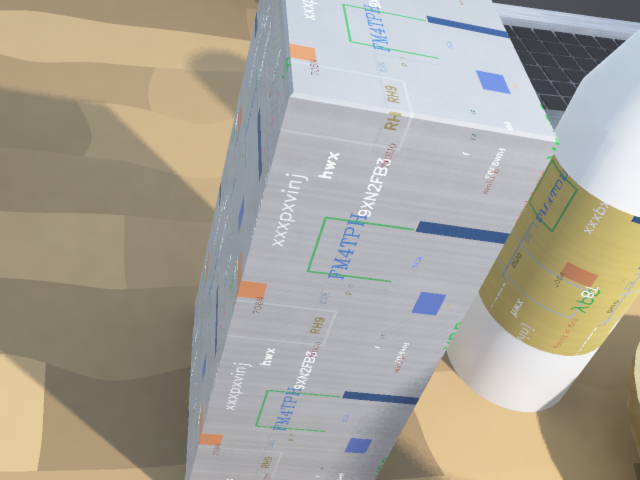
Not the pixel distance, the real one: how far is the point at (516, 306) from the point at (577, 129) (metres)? 0.078
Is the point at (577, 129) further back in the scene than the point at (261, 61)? yes
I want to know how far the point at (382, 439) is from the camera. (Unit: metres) 0.265
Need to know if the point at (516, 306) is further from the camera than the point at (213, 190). no
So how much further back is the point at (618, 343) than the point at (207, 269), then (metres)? 0.093
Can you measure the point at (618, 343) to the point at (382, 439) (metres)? 0.190
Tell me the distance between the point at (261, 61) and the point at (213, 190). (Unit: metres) 0.191
